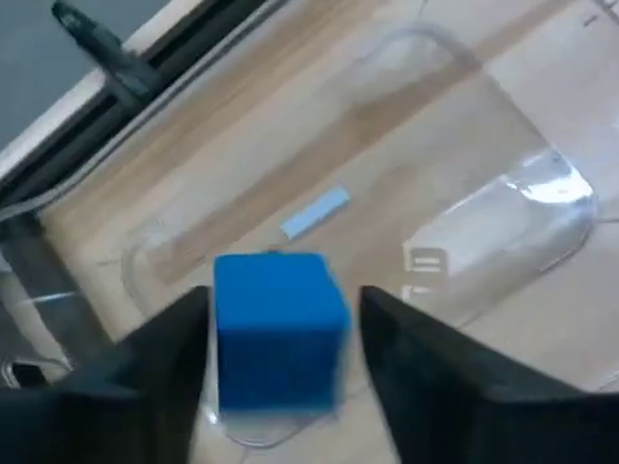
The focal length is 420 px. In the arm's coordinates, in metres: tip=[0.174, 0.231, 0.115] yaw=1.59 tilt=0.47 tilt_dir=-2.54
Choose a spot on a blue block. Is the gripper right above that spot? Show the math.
Blue block: pixel (282, 322)
Spot straight below the gripper: (289, 307)
Gap right in the image ~ 0.001 m
Gap up in the image ~ -0.001 m
Image right, in the arm's axes = (cos(yaw), sin(yaw)) = (cos(1.59), sin(1.59)) = (-0.019, 1.000)
Image up, in the arm's axes = (-sin(yaw), cos(yaw)) = (-1.000, -0.019)
Move = gap right * image right + gap up * image up = 0.001 * (-0.019, 1.000) + (-0.001) * (-1.000, -0.019) = (0.001, 0.001) m
Goal = tip + move = (0.174, 0.231) + (0.001, 0.001) = (0.175, 0.232) m
Length of the move = sqrt(0.001**2 + 0.001**2) = 0.001 m
Lined up (within 0.02 m)? 0.001 < 0.02, so yes
